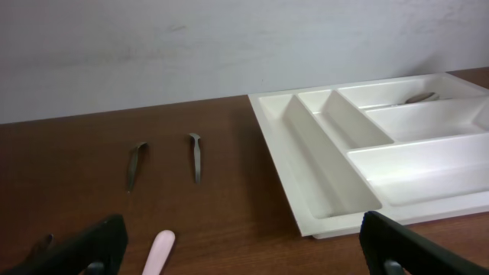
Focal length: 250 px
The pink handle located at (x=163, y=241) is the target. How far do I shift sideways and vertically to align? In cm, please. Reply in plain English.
Pointing the fingers straight at the pink handle located at (x=163, y=241) calls for a shift of 9.0 cm to the left and 15.2 cm down.
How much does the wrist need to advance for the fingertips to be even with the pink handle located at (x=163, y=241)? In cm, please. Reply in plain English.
Only counting the approach direction, the pink handle located at (x=163, y=241) is forward of the fingertip plane by 12.5 cm.
